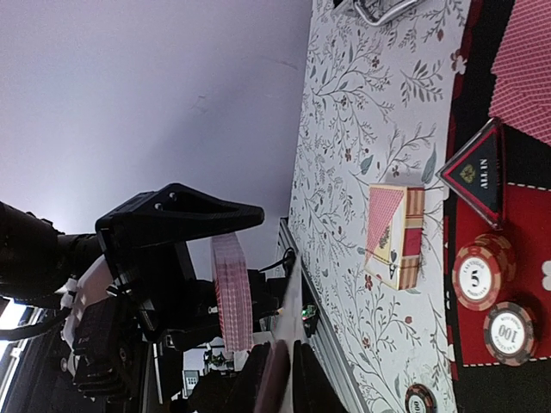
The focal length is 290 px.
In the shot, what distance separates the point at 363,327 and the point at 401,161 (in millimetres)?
203

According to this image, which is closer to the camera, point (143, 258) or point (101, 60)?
point (143, 258)

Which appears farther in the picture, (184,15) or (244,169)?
(244,169)

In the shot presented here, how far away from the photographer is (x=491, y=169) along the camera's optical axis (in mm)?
151

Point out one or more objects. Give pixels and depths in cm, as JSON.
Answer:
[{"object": "deck", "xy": [231, 292], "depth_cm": 14.0}]

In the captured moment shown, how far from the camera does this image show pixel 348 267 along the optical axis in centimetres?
37.7

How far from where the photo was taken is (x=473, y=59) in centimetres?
15.6

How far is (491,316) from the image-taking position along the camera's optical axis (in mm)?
140

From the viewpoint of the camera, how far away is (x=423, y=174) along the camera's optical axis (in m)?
0.229

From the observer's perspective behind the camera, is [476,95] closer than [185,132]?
Yes

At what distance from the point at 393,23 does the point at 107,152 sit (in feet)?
2.003

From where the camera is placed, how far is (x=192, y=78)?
21.86 inches

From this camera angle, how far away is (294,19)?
533 mm

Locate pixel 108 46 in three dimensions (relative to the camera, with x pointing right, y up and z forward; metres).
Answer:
(-0.347, 0.327, 0.479)

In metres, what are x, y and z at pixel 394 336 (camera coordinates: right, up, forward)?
(0.119, -0.133, 0.261)

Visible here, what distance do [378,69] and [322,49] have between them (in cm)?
19.2

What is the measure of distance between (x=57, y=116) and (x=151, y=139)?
24.1cm

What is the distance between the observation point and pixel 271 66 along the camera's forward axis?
1.889 feet
